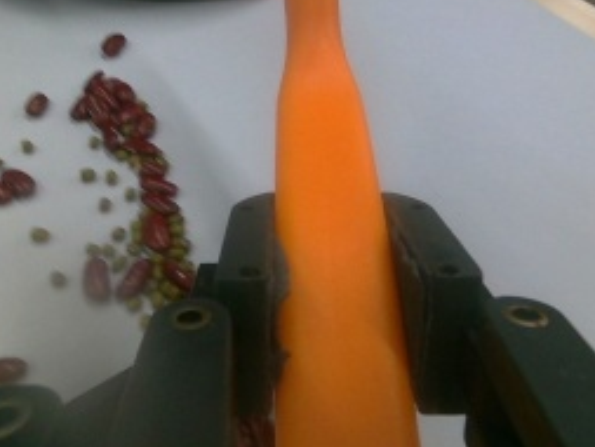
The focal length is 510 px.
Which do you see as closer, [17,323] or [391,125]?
[17,323]

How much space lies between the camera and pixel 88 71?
0.227m

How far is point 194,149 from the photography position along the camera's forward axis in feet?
0.670

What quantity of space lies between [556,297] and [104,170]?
170mm

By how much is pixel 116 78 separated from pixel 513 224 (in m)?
0.179

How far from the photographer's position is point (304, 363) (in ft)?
0.257

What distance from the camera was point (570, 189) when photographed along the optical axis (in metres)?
0.224

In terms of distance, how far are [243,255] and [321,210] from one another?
0.017m

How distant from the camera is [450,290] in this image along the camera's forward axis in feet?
0.242

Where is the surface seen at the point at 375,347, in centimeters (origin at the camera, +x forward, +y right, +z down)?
(7.9, 1.2, 1.9)

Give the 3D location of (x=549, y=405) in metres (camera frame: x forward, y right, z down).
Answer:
(0.053, 0.026, 0.019)

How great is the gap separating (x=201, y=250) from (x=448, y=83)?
165 millimetres

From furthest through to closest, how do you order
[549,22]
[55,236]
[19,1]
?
[549,22] → [19,1] → [55,236]

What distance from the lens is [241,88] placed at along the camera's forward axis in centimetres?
23.5

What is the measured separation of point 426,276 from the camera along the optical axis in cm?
7.5

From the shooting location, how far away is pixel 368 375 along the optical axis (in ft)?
0.252

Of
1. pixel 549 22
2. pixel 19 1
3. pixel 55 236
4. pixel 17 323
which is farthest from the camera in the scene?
pixel 549 22

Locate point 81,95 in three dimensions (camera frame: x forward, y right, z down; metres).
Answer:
(0.216, -0.094, -0.055)

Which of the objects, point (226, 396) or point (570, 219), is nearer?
point (226, 396)

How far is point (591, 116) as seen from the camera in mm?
264

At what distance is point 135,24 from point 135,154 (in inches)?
3.93

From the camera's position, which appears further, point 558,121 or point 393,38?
point 393,38
